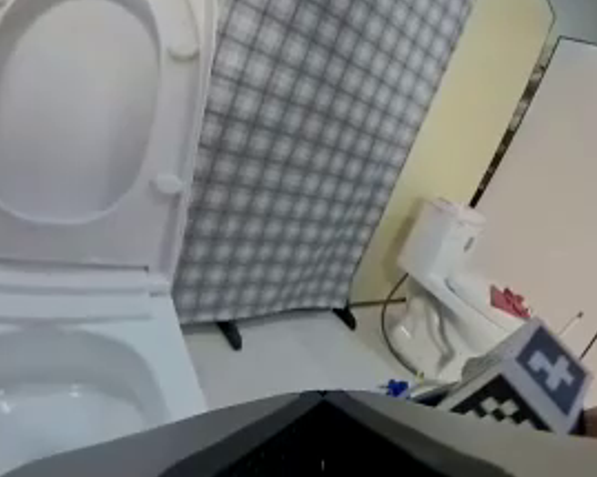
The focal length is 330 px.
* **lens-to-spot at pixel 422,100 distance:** 1062 mm
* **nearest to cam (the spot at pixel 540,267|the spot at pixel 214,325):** The spot at pixel 214,325
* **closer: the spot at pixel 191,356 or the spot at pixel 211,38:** The spot at pixel 211,38
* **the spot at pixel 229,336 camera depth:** 1071 mm
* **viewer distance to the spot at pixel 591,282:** 1269 mm
